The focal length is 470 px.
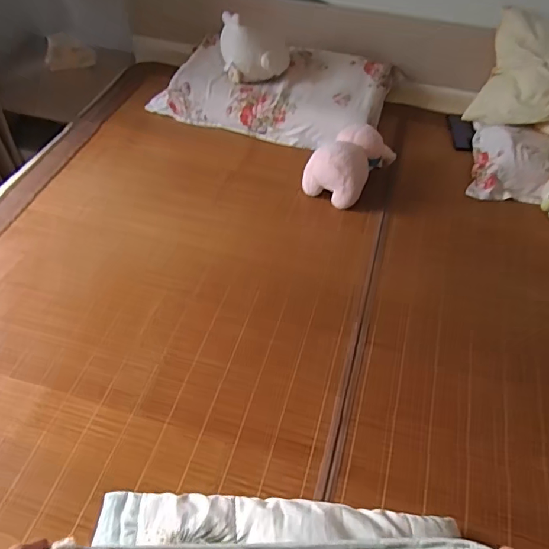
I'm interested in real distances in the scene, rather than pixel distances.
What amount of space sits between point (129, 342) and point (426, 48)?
1361 mm

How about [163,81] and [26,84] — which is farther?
[26,84]

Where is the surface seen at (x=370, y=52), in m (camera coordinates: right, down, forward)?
(0.328, -0.762, 1.612)

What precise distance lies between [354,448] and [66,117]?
148.4 cm

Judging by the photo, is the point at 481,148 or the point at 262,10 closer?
the point at 481,148

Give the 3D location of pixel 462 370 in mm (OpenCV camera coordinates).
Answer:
(344, 175, 858)

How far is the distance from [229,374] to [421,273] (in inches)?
18.54

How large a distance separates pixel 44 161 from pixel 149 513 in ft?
2.963

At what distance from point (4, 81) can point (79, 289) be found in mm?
913

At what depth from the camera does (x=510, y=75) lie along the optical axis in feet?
4.018

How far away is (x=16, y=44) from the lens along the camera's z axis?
56.59 inches

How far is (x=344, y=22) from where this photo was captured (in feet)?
5.132

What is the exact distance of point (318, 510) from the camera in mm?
630

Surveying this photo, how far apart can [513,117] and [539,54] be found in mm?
167

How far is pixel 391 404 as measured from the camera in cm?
80.5

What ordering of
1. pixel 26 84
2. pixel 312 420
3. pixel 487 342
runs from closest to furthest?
pixel 312 420 < pixel 487 342 < pixel 26 84

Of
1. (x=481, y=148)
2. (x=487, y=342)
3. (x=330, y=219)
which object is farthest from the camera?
(x=481, y=148)

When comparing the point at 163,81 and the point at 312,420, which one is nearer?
the point at 312,420

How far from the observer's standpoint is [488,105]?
4.073ft

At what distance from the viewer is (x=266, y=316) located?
0.896 meters

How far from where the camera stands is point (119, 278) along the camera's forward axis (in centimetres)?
95.8

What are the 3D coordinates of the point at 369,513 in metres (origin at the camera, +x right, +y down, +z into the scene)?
(0.130, 0.327, 0.643)

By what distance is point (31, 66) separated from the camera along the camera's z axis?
1.499 m
